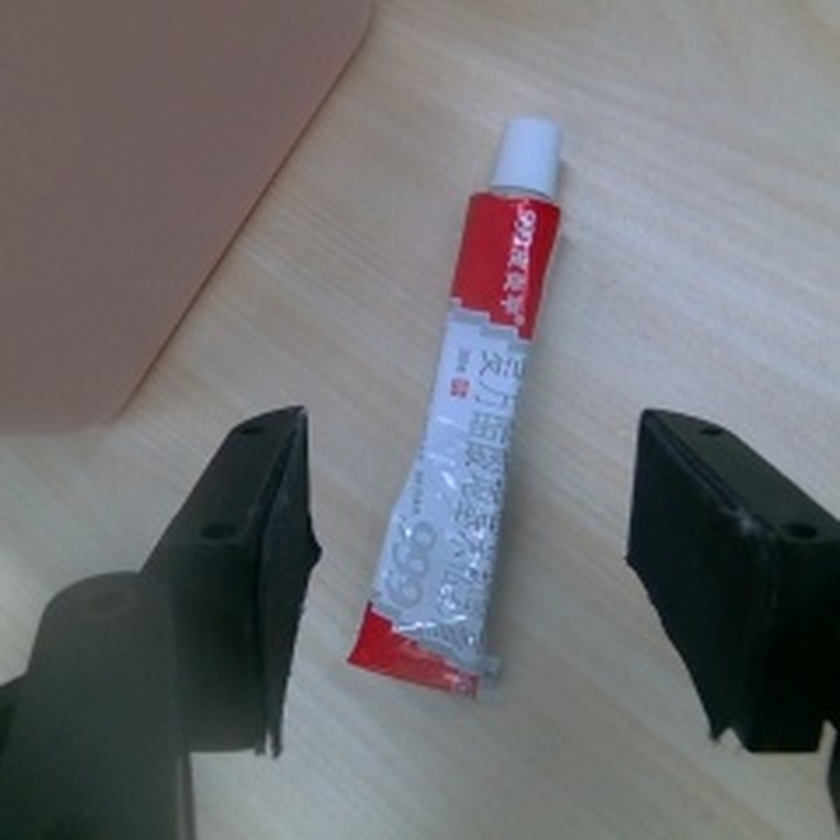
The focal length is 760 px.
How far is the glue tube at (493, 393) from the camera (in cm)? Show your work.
Real span ≈ 12.5 cm
Edges: (417, 684), (559, 142)
Span in pixels = √((559 - 417)² + (684 - 142)²) = 560 px
Depth = focal length · real span / span in pixels = 760 · 12.5 / 560 = 17.0 cm
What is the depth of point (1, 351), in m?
0.149
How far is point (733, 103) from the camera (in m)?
0.169
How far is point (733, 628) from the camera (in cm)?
7.7
